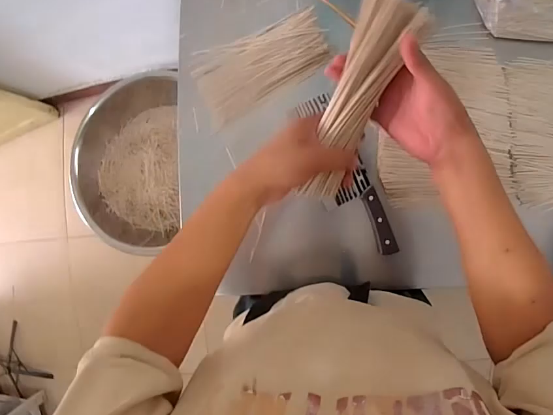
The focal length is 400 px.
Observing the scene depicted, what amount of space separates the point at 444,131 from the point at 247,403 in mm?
315

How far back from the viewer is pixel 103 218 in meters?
1.47

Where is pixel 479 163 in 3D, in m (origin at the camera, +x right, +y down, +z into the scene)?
(0.201, -0.049, 0.364)

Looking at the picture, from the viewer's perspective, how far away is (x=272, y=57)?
69.1cm

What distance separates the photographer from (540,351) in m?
0.30

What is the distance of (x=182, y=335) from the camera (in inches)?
15.47

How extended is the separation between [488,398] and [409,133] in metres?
0.28

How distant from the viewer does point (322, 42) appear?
2.257 ft

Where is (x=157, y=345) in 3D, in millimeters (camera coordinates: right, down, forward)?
(-121, 136, 375)

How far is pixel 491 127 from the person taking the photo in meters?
0.65

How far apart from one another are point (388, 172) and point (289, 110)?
0.668 ft

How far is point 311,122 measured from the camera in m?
0.43

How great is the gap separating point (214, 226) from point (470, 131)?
0.27 meters

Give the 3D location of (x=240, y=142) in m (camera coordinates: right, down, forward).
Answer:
(-0.064, -0.116, 0.705)

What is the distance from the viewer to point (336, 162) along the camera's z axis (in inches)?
17.16

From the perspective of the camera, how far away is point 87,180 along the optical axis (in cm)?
147.1
